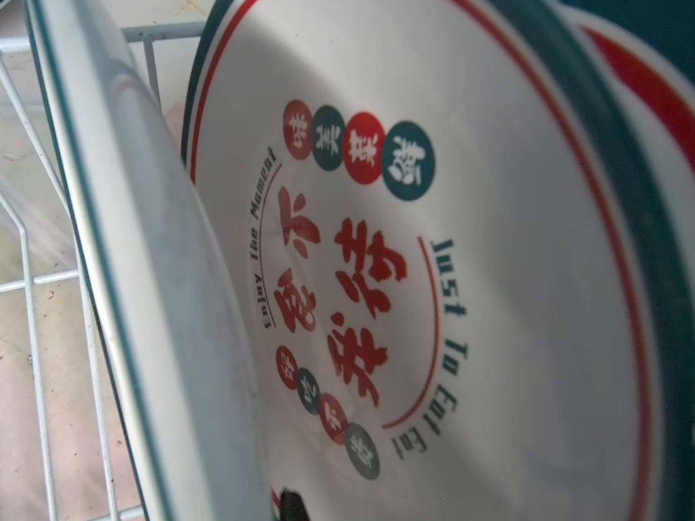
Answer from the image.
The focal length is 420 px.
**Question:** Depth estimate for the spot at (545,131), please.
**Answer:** 7.5cm.

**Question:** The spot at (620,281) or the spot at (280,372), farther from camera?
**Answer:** The spot at (280,372).

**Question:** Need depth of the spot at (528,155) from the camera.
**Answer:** 8.1cm.

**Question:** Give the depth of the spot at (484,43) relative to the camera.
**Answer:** 8.0cm.

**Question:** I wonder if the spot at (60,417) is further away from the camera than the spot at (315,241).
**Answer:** Yes.

